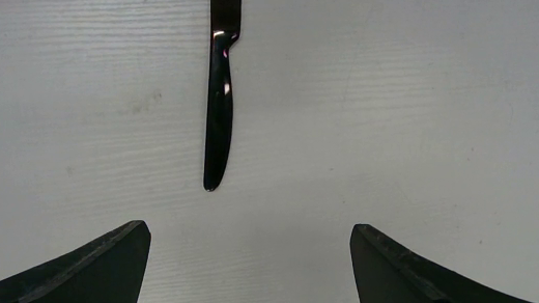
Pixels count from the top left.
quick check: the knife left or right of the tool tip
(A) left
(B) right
(A) left
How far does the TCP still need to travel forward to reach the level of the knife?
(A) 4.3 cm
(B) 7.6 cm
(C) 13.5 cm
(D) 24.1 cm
(C) 13.5 cm
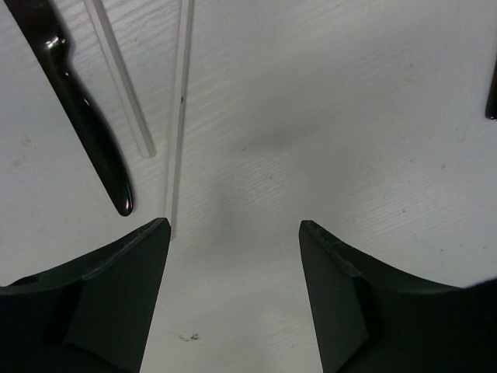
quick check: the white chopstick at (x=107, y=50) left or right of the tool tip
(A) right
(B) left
(B) left
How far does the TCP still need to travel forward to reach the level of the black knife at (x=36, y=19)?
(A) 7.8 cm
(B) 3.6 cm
(A) 7.8 cm
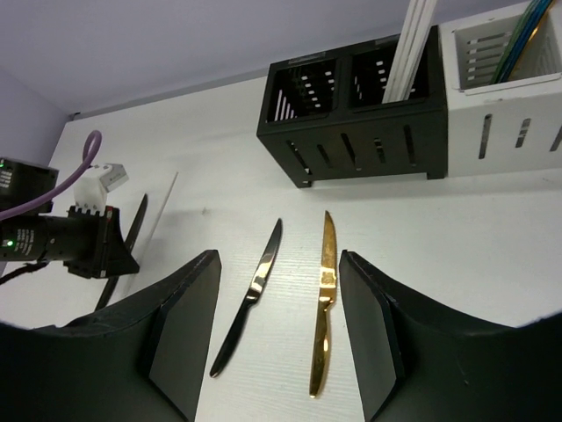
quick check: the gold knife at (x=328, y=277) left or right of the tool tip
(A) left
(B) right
(B) right
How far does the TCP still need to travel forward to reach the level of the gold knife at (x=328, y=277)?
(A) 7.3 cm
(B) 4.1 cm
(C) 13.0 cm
(C) 13.0 cm
